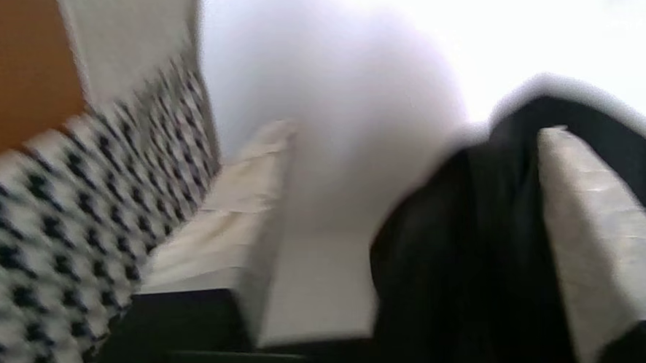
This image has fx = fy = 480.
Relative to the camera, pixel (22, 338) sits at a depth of 20.3 centimeters.
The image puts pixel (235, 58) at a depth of 43.0 centimeters.
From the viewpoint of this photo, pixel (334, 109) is 44.6 centimeters away.
